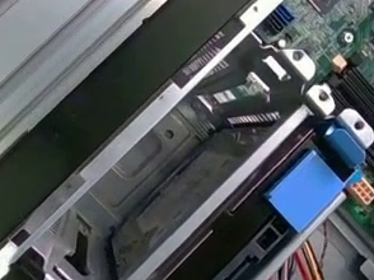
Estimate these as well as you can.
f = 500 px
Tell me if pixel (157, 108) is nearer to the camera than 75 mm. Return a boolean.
false
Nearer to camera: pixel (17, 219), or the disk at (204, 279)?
pixel (17, 219)
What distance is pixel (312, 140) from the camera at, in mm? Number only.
196
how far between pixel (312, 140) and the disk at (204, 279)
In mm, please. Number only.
67
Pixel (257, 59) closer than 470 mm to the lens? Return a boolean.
true
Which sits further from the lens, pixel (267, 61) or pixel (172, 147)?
pixel (172, 147)
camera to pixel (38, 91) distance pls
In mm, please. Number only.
328
